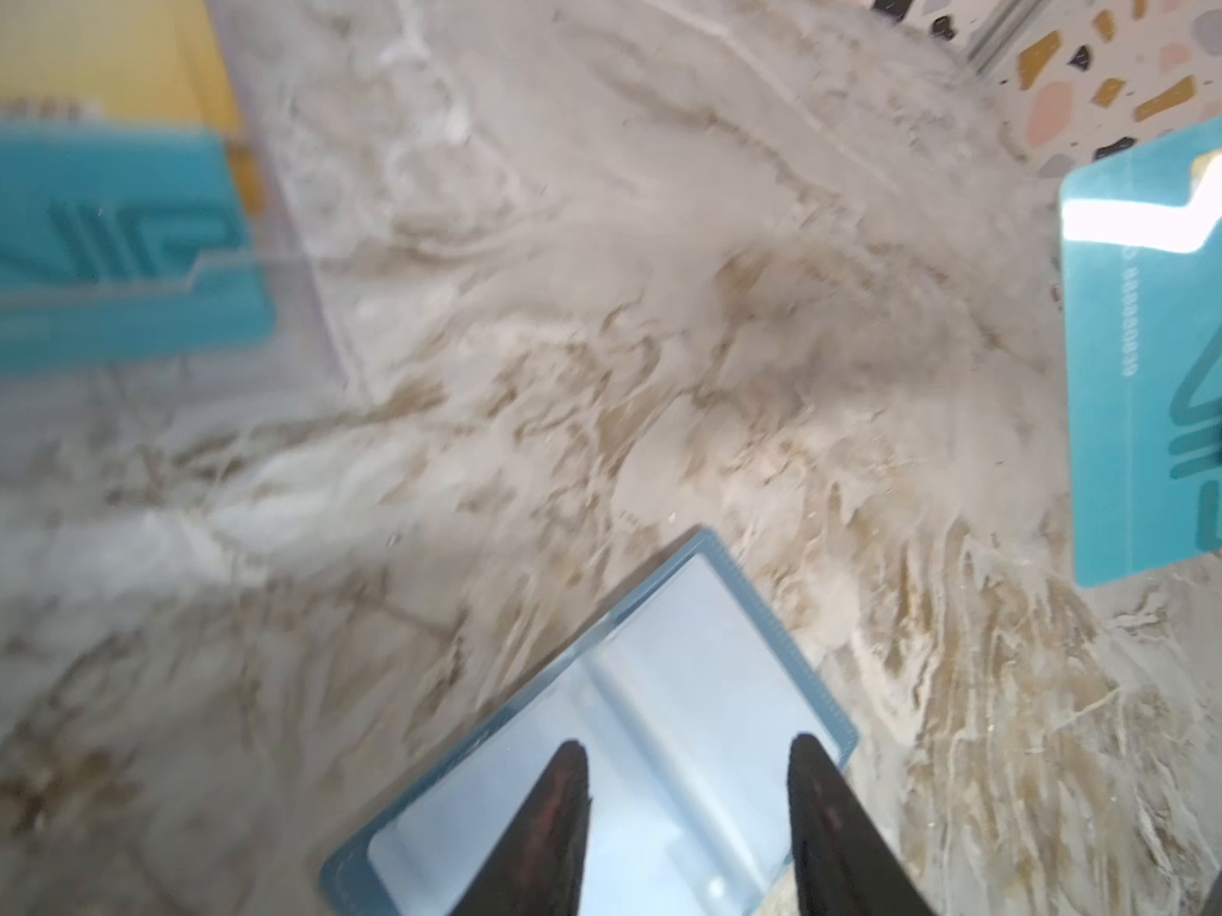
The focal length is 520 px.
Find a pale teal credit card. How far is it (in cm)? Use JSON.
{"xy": [1212, 228], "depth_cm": 9.8}
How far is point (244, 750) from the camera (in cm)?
13.8
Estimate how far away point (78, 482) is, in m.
0.143
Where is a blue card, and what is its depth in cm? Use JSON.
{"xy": [83, 208], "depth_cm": 12.9}
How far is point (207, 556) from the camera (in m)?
0.149
